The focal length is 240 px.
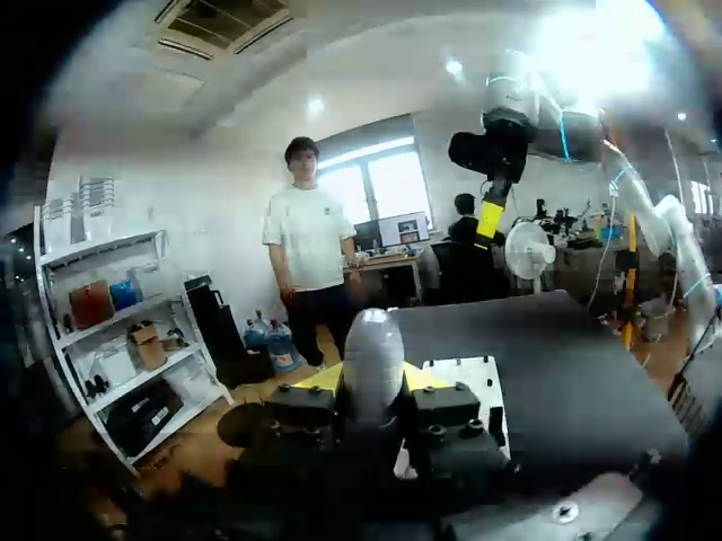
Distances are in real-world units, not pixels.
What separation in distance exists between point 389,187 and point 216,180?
2213mm

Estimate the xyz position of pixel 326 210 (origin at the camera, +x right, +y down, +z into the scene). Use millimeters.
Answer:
(-274, -401, 1394)

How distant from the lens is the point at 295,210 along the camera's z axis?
1299 millimetres

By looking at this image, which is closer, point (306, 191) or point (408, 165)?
point (306, 191)

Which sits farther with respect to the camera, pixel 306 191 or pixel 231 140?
pixel 231 140

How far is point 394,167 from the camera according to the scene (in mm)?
2968

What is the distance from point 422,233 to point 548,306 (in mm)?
2154

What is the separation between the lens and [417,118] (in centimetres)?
255.2

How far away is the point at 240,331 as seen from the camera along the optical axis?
224.0 centimetres

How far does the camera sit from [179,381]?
121.4 cm

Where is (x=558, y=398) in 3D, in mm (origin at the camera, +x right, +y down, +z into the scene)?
(317, 208, 266)

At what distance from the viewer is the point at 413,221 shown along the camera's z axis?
267.5cm

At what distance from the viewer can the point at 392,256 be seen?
8.292 feet

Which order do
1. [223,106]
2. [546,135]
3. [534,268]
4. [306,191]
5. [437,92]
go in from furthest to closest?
1. [437,92]
2. [223,106]
3. [306,191]
4. [534,268]
5. [546,135]

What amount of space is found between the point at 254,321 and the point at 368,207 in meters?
2.10

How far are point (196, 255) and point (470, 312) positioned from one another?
232.1 cm

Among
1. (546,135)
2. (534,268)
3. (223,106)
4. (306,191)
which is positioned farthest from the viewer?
(223,106)

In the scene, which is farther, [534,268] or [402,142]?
[402,142]

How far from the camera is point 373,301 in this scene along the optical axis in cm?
331.5

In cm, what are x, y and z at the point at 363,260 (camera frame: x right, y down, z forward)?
(-8.1, -15.8, 251.8)

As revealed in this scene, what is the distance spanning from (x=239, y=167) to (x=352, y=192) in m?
1.61

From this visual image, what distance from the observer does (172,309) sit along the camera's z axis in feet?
4.80

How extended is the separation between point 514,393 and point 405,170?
3.07m
